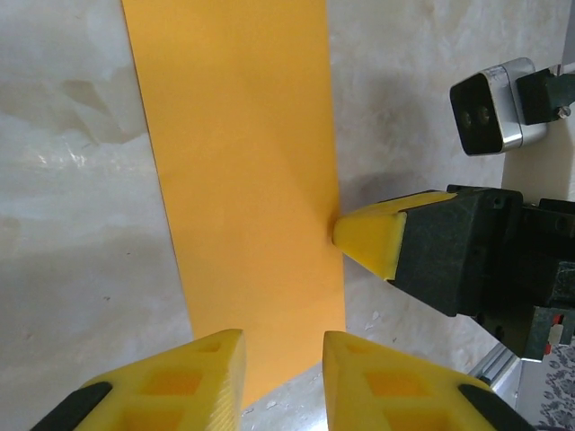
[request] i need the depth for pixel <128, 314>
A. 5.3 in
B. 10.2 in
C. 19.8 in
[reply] A.
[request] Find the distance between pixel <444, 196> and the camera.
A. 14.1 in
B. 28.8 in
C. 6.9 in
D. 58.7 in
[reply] C.
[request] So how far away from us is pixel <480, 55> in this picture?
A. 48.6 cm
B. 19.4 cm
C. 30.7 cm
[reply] C.
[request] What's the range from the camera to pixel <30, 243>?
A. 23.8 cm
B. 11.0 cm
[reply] B.
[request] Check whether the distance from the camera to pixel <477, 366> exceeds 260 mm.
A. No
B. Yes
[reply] B.
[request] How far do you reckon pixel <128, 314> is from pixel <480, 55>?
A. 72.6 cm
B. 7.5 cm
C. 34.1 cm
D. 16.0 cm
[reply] C.
